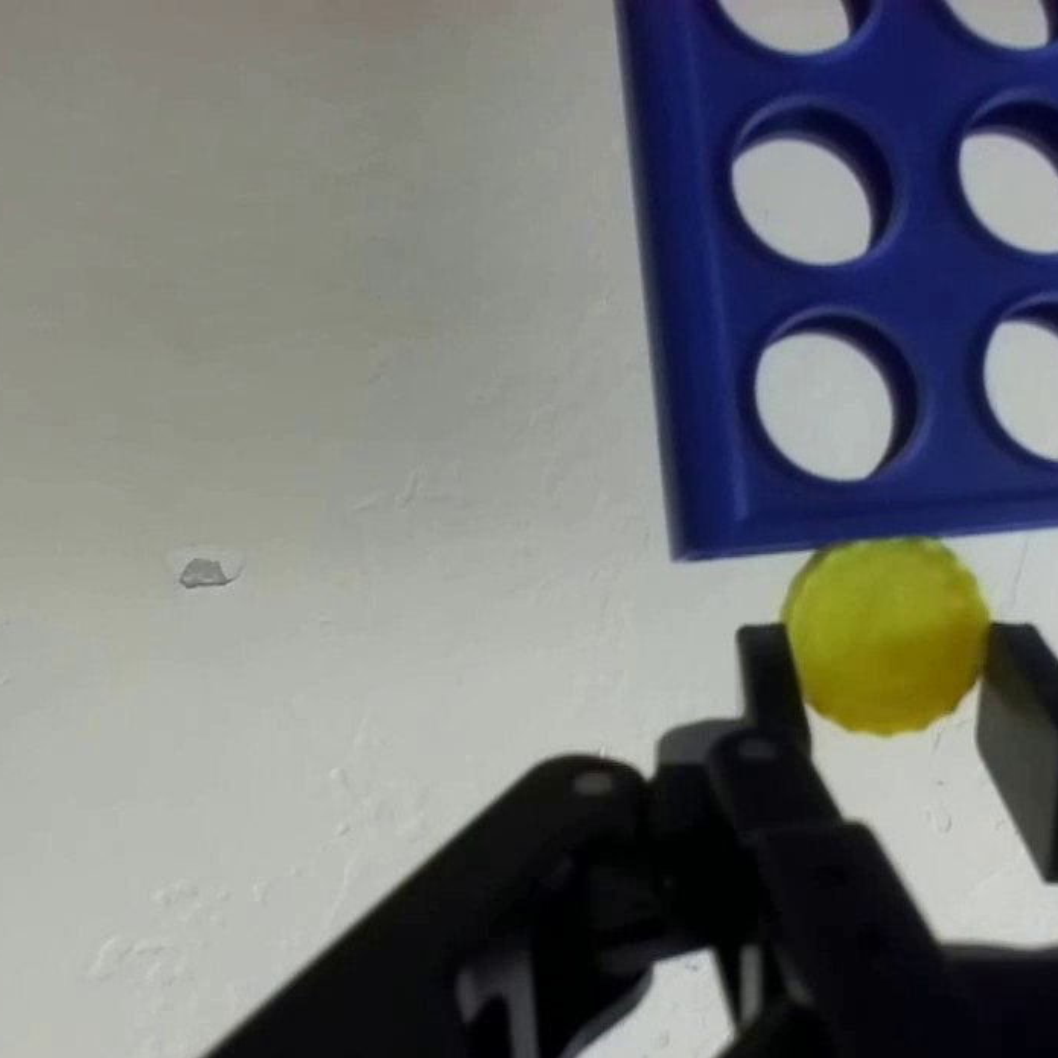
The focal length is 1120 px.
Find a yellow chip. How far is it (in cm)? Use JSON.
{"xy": [885, 614], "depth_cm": 16.4}
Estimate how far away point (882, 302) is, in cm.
16.5
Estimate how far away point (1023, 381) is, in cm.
41.9
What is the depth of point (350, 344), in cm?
34.9
